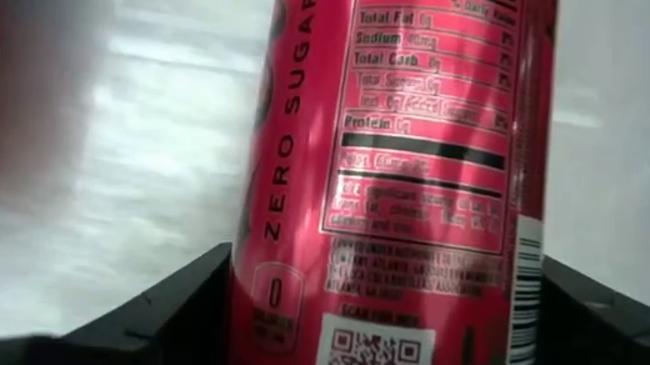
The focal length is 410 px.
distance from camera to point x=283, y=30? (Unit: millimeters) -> 79 mm.
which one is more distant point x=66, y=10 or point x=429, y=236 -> Point x=66, y=10.
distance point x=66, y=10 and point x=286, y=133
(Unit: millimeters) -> 95 mm.
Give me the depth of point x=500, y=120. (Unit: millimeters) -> 70 mm.
